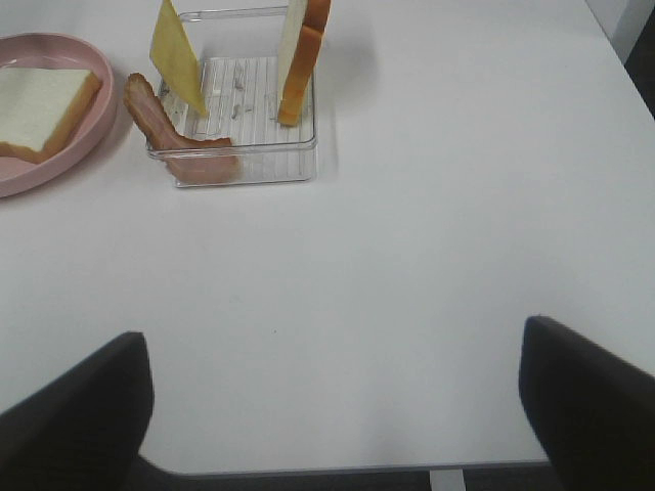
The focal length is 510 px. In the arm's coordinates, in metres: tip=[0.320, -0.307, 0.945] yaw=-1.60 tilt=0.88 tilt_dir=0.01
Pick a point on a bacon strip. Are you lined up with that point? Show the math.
Bacon strip: at (141, 102)
Going straight down, the gripper lands at: (335, 456)
Gap right in the picture: about -0.143 m
Gap up in the picture: about 0.240 m
Picture right, in the arm's axes = (cos(yaw), sin(yaw)) = (cos(-1.60), sin(-1.60)) = (-0.029, -1.000)
Picture up, in the arm's axes = (-sin(yaw), cos(yaw)) = (1.000, -0.029)
Move = gap right * picture right + gap up * picture up = -0.143 * (-0.029, -1.000) + 0.240 * (1.000, -0.029) = (0.244, 0.136) m
Goal = tip + move = (0.320, -0.307) + (0.244, 0.136) = (0.564, -0.171) m
Length of the move = sqrt(0.244^2 + 0.136^2) = 0.279 m
Lined up (within 0.02 m)? 0.279 >= 0.02, so no
